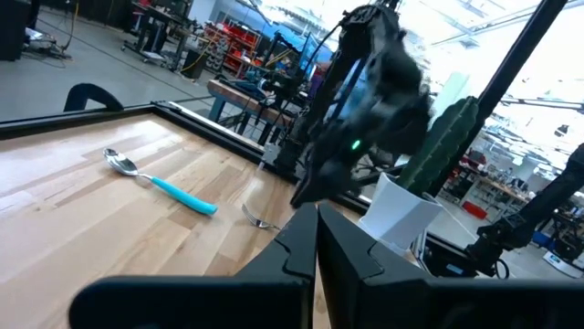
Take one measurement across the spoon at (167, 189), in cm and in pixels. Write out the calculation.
Physical size ~ 19.1 cm
Edges: (103, 153), (212, 214)
Size in the image = sqrt((212 - 103)**2 + (214 - 153)**2) = 125 px
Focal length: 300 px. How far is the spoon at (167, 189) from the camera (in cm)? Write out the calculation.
Distance from the camera = focal length * physical size / size in the image = 300 * 19.1 / 125 = 45.8 cm
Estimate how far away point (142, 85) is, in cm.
376.0
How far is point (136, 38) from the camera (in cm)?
478.0
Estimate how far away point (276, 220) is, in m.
0.52
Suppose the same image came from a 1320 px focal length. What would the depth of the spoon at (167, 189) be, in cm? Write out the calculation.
Distance from the camera = focal length * physical size / size in the image = 1320 * 19.1 / 125 = 201.7 cm
